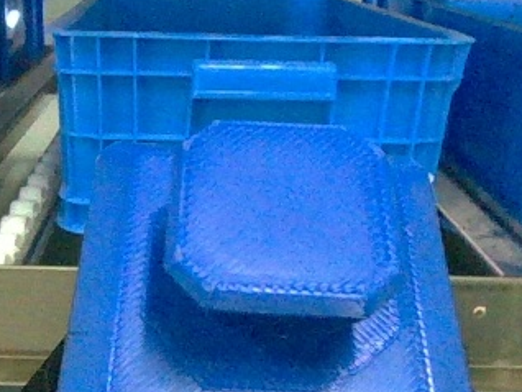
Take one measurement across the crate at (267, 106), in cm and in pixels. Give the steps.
Real size: about 29.9 cm
Edge pixels: (61, 112), (449, 101)
Size in the image = sqrt((449 - 61)^2 + (112 - 101)^2) = 388 px
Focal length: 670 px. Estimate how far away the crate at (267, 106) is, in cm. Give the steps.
Depth = focal length * real size / size in the image = 670 * 29.9 / 388 = 51.6 cm
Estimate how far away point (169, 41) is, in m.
0.48
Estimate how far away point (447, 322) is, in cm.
6.9
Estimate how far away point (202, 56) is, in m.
0.48
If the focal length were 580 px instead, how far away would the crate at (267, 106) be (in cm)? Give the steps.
Depth = focal length * real size / size in the image = 580 * 29.9 / 388 = 44.7 cm
